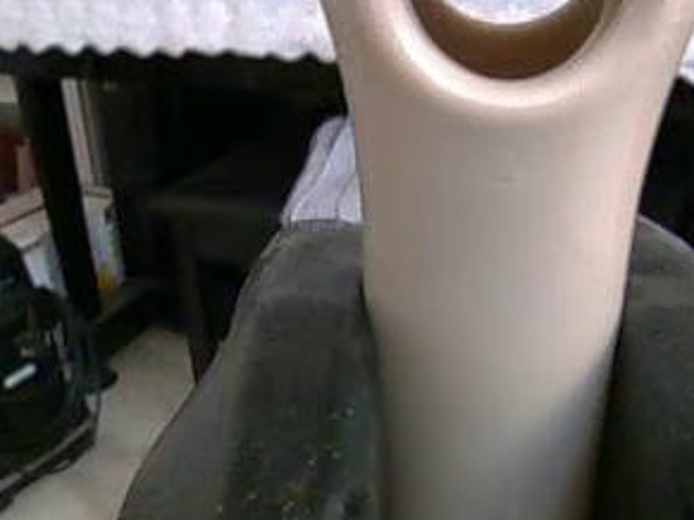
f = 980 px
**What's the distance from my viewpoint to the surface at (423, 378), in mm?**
About 73 mm from the camera.

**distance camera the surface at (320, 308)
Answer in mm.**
About 72 mm.

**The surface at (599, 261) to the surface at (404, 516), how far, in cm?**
They're about 2.7 cm apart.

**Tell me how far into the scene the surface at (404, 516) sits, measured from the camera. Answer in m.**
0.080 m from the camera.

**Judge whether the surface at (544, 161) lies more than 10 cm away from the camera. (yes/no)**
No.

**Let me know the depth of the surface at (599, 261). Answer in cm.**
Roughly 6.9 cm.

